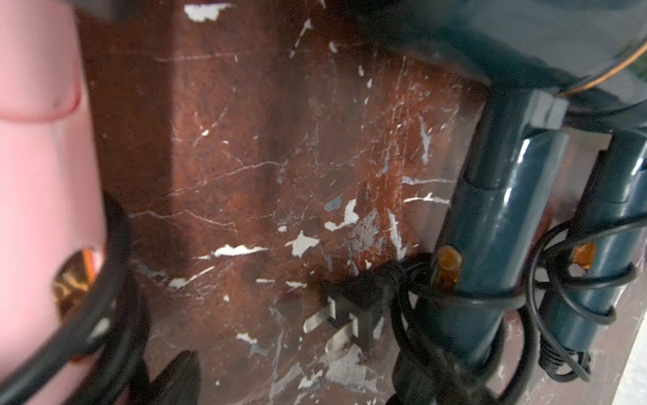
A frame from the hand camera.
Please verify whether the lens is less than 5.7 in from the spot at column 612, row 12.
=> yes
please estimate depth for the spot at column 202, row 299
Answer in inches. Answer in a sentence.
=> The range from the camera to the spot at column 202, row 299 is 4.5 in.
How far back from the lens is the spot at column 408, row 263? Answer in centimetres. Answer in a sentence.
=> The camera sees the spot at column 408, row 263 at a depth of 15.7 cm.
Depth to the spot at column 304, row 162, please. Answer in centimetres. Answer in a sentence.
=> Along the camera's viewing axis, the spot at column 304, row 162 is 11.9 cm out.
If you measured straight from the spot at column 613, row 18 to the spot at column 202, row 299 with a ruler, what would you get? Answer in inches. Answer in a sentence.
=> A straight line from the spot at column 613, row 18 to the spot at column 202, row 299 would be 5.8 in long.
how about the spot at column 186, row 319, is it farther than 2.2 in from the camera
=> yes
